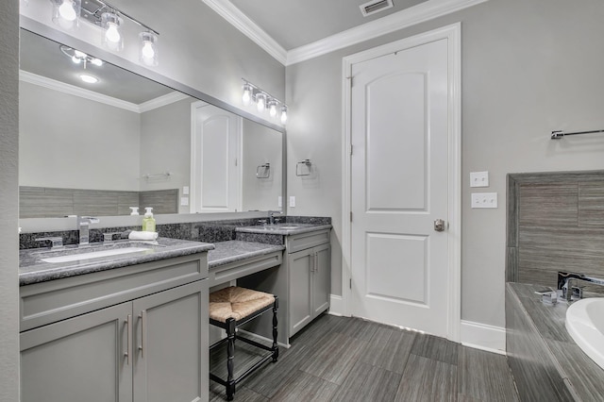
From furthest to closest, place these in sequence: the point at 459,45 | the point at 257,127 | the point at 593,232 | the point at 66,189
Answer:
the point at 257,127 → the point at 459,45 → the point at 593,232 → the point at 66,189

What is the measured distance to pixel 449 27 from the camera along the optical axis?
2223 millimetres

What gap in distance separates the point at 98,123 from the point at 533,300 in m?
2.72

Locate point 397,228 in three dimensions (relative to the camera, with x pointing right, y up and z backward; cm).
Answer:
(86, -25, -245)

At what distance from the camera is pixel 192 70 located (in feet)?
6.71

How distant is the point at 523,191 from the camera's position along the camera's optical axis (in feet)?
6.47

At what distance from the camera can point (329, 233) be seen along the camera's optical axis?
2.76 m

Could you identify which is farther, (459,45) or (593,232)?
(459,45)

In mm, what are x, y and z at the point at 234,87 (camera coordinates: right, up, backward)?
(-597, 1006, -2426)

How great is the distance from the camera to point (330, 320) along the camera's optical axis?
260 centimetres

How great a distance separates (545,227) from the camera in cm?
189

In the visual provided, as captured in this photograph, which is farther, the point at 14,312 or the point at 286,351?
the point at 286,351

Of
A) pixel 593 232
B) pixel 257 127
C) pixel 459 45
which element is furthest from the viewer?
pixel 257 127

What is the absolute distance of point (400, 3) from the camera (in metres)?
2.28

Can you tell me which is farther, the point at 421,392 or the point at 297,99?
the point at 297,99

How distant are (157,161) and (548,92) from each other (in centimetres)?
273

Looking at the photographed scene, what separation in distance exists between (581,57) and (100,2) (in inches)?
117

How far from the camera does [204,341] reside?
1.43 metres

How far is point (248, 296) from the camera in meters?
1.87

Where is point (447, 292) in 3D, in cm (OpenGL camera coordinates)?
(119, -74, -223)

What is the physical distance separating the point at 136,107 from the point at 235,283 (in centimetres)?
152

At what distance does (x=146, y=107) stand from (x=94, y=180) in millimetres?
562

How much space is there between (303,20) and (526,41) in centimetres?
175
